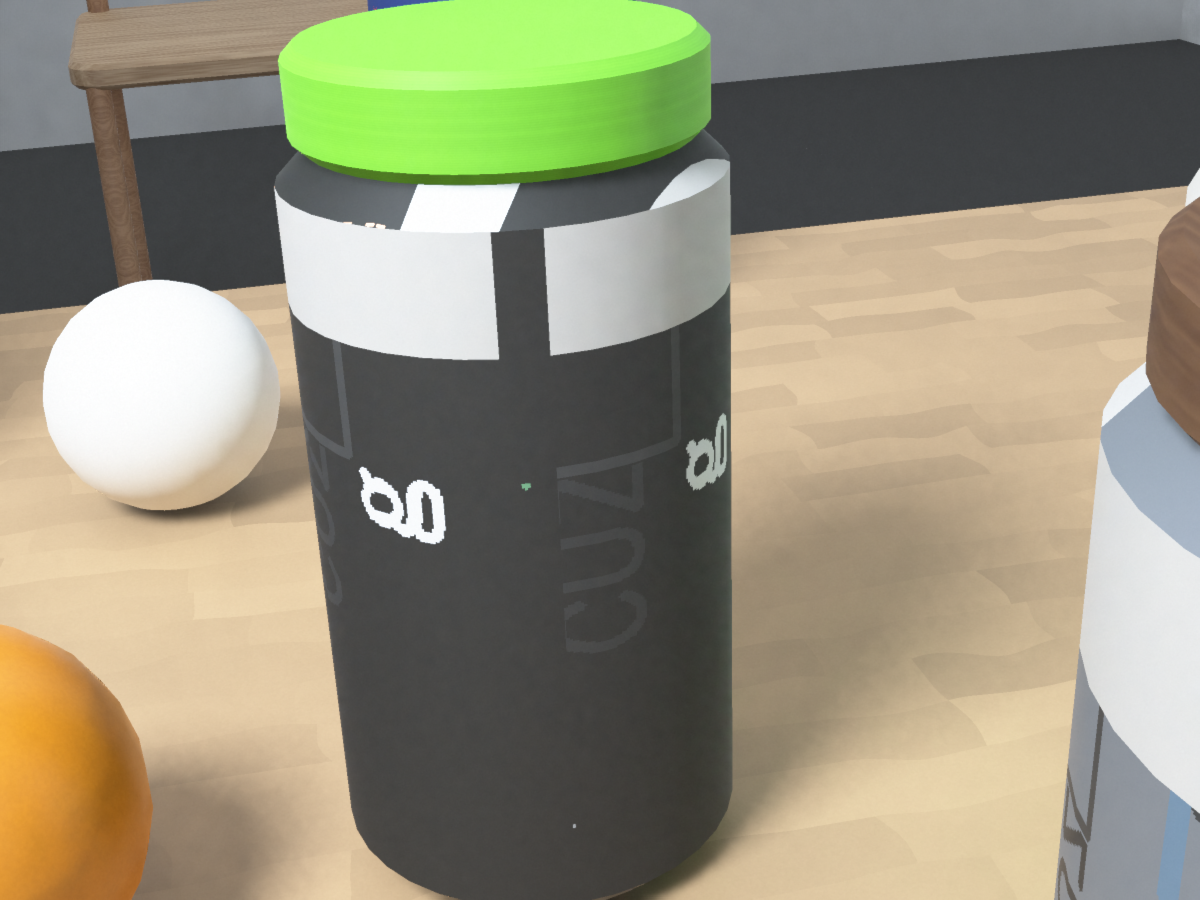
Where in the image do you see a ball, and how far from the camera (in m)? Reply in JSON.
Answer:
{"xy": [161, 395], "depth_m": 0.374}

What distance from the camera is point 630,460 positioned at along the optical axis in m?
0.230

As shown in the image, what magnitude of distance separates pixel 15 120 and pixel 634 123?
11.459 ft

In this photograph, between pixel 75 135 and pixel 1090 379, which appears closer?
pixel 1090 379

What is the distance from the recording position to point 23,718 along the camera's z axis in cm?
22.9

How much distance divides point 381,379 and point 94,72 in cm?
175.1

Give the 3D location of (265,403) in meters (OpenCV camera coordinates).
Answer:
(-0.081, -0.011, 0.393)

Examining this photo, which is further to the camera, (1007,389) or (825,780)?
(1007,389)

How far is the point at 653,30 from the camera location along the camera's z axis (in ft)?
0.750

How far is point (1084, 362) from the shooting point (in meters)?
0.474

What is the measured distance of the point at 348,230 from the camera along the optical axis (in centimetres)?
21.8

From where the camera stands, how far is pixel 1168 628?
137mm

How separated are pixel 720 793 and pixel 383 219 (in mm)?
117

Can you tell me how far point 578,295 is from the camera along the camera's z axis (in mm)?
217

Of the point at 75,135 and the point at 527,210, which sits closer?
the point at 527,210

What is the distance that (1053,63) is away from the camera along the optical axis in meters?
3.842

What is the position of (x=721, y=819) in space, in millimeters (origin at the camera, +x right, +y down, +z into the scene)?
(21, 63, 276)

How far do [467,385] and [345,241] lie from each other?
2.5 cm
